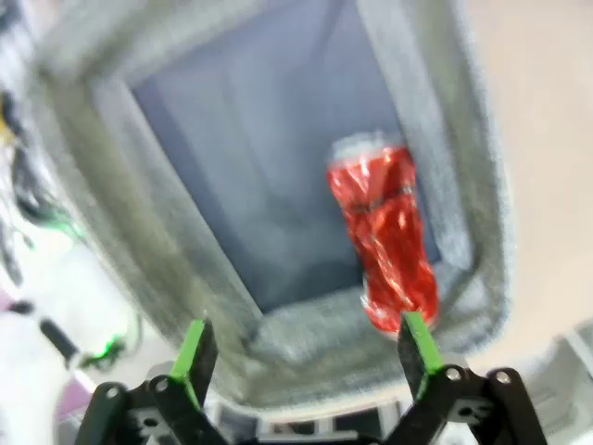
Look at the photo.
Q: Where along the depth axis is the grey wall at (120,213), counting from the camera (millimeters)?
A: 199 millimeters or so.
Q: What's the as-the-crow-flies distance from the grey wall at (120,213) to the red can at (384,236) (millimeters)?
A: It comes to 171 millimeters.
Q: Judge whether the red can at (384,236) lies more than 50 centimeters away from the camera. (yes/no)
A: No
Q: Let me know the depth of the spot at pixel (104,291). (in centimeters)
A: Somewhere near 39.9 centimeters.
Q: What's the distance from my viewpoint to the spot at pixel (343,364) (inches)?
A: It's about 10.0 inches away.
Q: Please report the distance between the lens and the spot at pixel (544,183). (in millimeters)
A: 226 millimeters or so.
